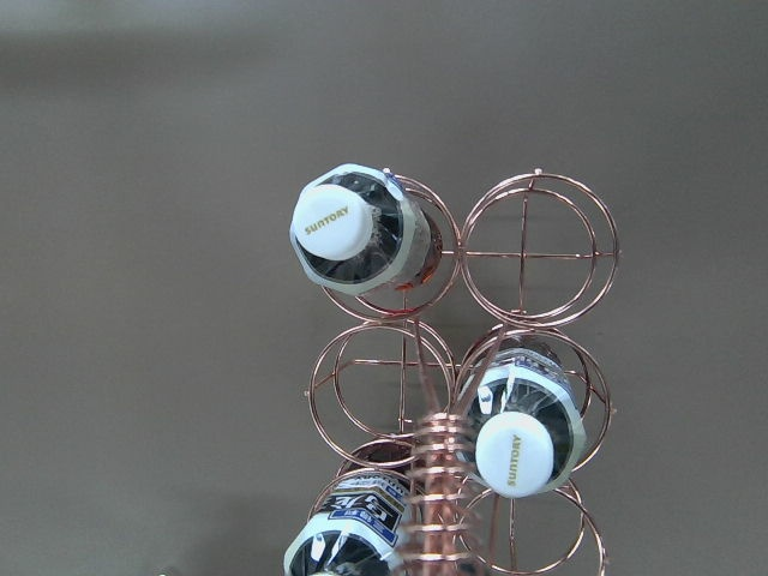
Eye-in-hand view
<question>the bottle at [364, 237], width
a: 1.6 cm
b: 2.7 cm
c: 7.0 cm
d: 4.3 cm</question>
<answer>c: 7.0 cm</answer>
